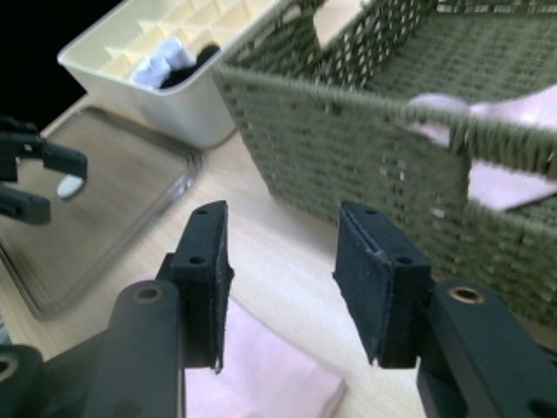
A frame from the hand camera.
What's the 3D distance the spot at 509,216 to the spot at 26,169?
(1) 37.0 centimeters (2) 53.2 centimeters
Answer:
(2) 53.2 centimeters
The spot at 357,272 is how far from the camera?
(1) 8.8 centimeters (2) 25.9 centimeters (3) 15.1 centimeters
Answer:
(1) 8.8 centimeters
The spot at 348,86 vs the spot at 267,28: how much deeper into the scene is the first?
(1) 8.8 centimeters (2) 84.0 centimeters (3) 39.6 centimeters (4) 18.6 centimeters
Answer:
(1) 8.8 centimeters
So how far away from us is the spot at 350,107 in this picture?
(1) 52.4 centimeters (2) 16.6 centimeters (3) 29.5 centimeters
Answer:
(2) 16.6 centimeters
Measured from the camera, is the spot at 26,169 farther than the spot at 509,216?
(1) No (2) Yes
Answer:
(2) Yes
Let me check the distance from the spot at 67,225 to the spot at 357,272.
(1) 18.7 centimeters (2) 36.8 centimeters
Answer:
(2) 36.8 centimeters
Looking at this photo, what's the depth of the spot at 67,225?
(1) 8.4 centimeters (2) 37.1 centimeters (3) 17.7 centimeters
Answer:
(2) 37.1 centimeters
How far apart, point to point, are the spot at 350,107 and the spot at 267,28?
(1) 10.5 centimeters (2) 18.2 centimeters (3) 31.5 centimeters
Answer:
(1) 10.5 centimeters
